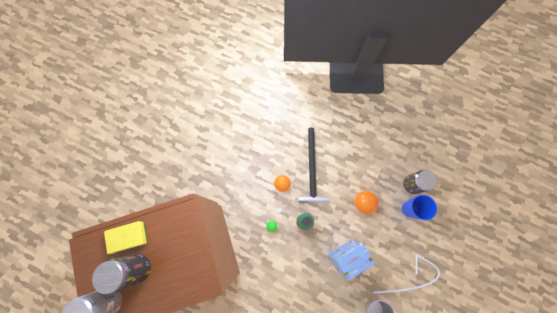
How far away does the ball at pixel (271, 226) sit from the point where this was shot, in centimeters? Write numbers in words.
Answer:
One hundred one centimetres.
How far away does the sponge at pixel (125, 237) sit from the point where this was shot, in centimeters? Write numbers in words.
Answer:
Seventy-one centimetres.
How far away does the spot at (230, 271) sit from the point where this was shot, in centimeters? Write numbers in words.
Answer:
Eighty-seven centimetres.
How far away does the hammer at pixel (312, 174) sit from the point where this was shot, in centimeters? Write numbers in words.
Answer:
One hundred six centimetres.
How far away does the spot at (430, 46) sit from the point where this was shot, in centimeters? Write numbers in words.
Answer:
Ninety-eight centimetres.
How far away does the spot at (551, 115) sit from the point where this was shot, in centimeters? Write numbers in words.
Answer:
One hundred fourteen centimetres.
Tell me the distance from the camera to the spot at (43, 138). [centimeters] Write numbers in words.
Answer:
One hundred thirteen centimetres.
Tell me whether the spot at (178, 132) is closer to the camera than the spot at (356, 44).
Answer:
No.
